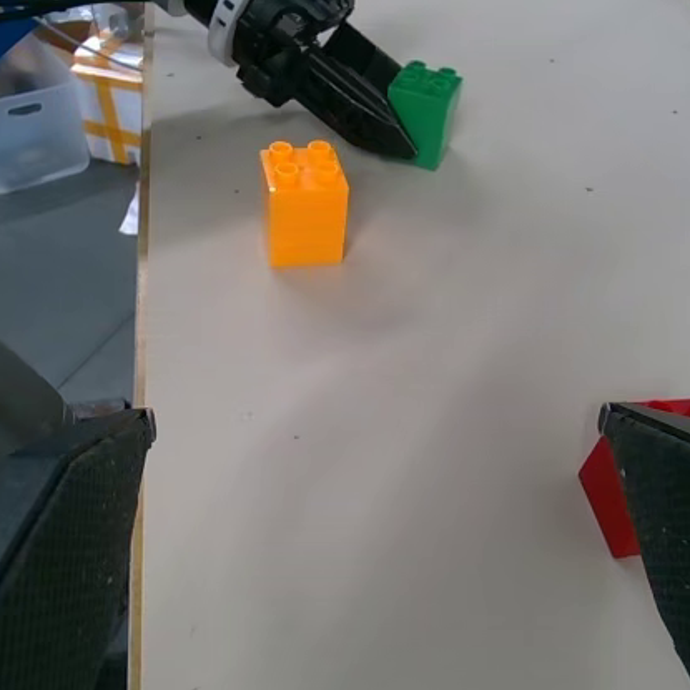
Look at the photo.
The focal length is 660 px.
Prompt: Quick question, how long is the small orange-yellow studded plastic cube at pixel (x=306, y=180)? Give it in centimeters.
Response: 4.7 centimetres

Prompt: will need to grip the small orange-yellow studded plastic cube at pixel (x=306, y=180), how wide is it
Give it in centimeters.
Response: 3.0 centimetres

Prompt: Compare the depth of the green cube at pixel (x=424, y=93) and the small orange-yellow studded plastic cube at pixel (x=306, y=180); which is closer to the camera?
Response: the small orange-yellow studded plastic cube

